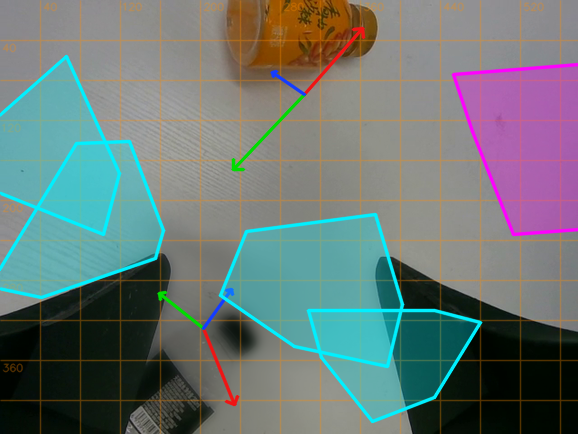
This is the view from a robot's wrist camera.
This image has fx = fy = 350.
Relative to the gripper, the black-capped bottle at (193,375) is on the left.
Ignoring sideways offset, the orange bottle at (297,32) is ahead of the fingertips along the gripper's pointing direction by 0.17 metres.
